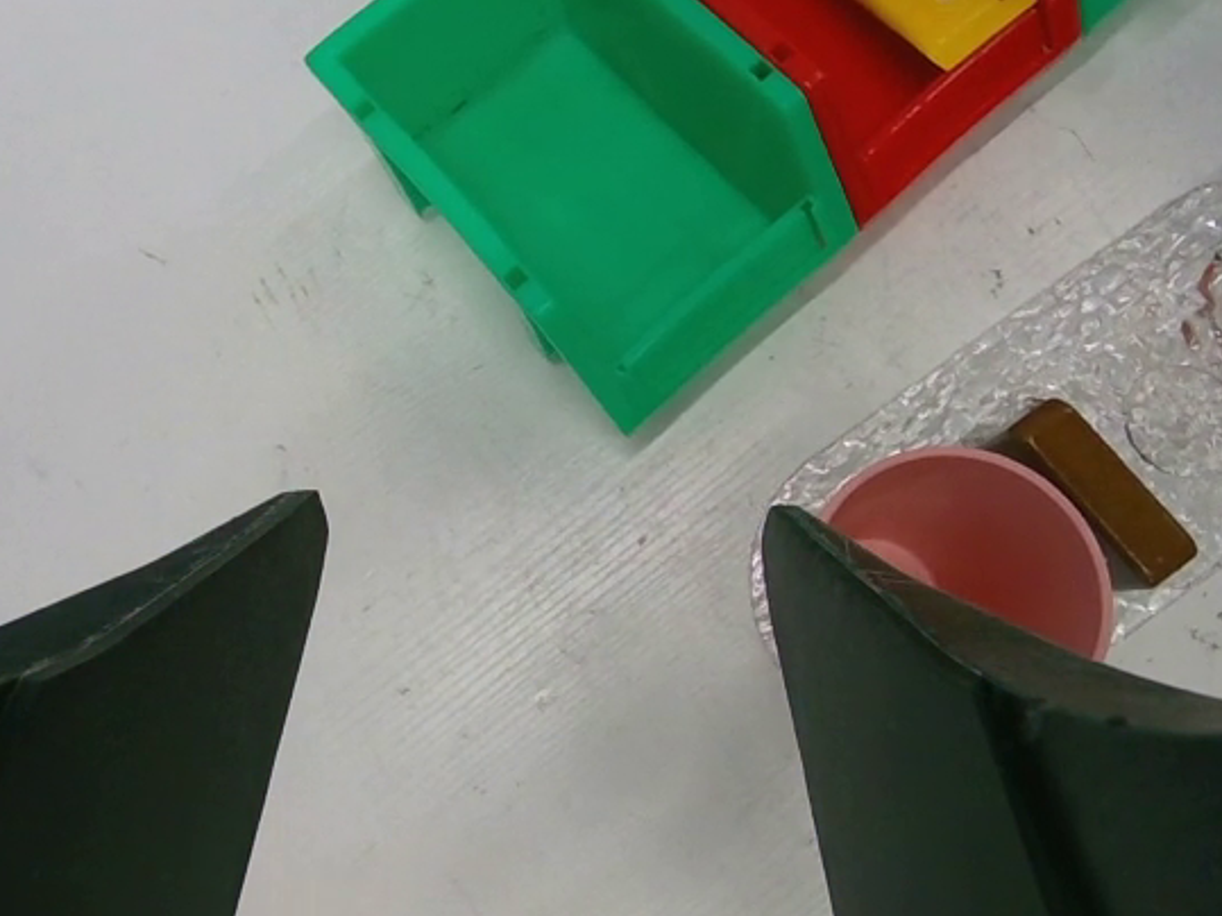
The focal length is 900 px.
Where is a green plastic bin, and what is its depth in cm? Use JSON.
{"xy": [552, 96], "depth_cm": 40.1}
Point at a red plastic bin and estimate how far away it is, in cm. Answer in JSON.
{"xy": [907, 114], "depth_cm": 33.3}
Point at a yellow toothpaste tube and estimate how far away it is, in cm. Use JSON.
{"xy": [948, 5], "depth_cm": 34.1}
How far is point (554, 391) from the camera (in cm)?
37.1
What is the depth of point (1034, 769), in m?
0.062
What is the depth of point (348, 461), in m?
0.375
